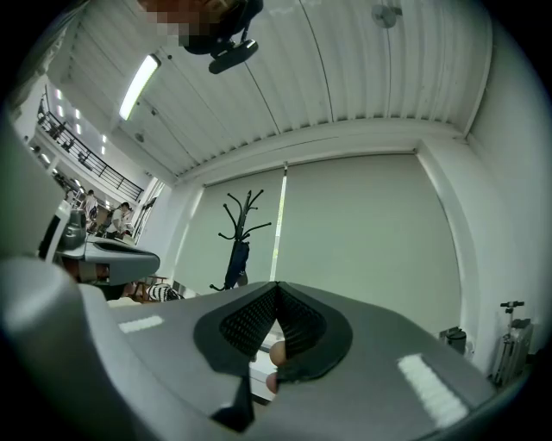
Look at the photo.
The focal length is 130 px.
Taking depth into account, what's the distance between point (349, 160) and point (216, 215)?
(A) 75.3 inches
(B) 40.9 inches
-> A
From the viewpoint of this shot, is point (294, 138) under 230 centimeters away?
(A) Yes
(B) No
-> A
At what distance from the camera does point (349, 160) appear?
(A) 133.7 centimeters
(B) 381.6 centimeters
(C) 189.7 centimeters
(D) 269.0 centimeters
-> A
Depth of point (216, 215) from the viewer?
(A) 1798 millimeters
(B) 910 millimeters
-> A
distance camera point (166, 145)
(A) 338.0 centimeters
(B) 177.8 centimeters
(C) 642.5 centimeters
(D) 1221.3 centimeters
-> B
